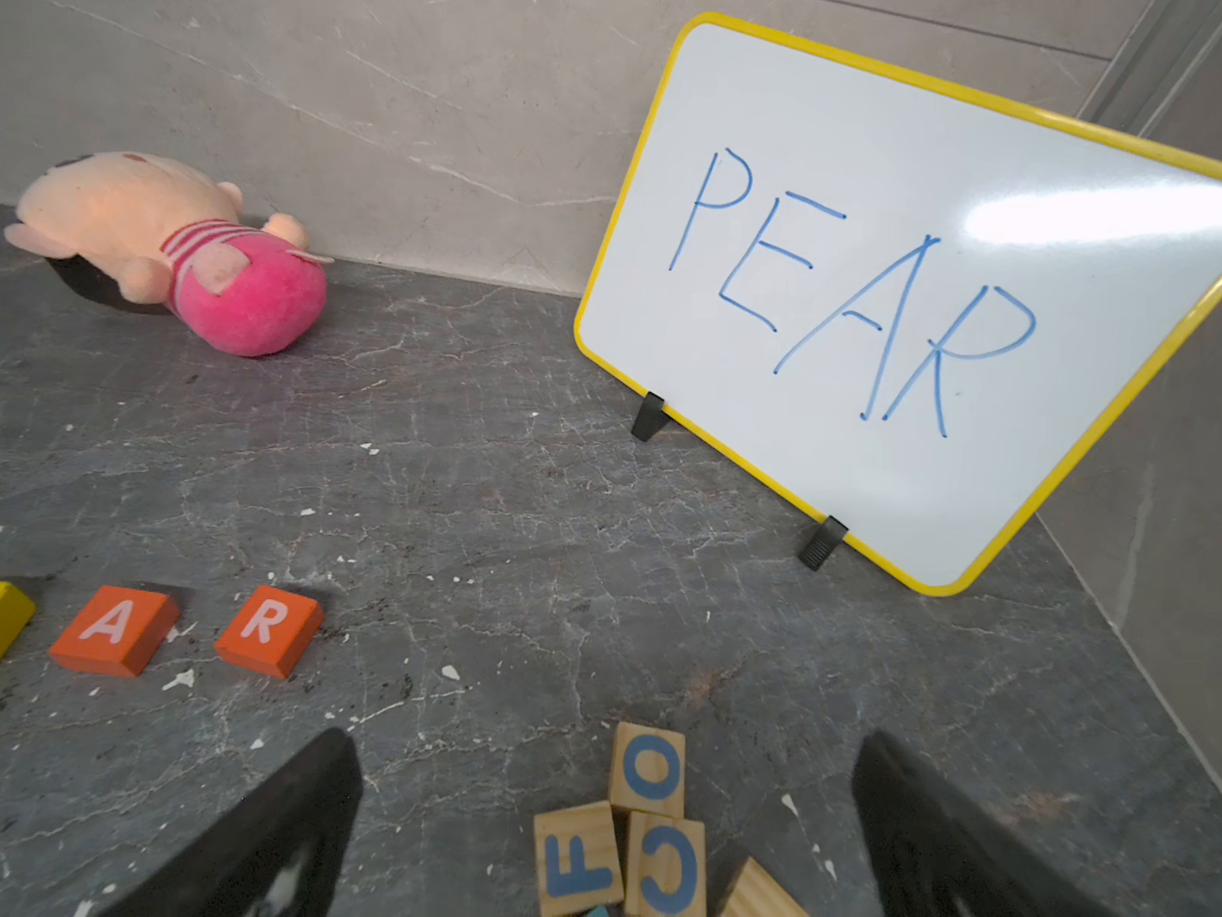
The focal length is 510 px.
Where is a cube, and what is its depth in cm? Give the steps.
Position in the image: (645, 788)
Edge pixels: (613, 766), (683, 774)
Span in the image = √((683 − 613)² + (774 − 766)²) = 70 px
Actual span ≈ 3.0 cm
Depth = focal length × actual span / span in the image = 510 × 3.0 / 70 = 21.9 cm
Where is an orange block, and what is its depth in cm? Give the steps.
Position in the image: (263, 641)
Edge pixels: (241, 611), (303, 651)
Span in the image = √((303 − 241)² + (651 − 611)²) = 74 px
Actual span ≈ 3.3 cm
Depth = focal length × actual span / span in the image = 510 × 3.3 / 74 = 22.7 cm
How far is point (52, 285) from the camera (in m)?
0.38
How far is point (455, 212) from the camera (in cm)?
46.7
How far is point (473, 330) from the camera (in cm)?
42.0
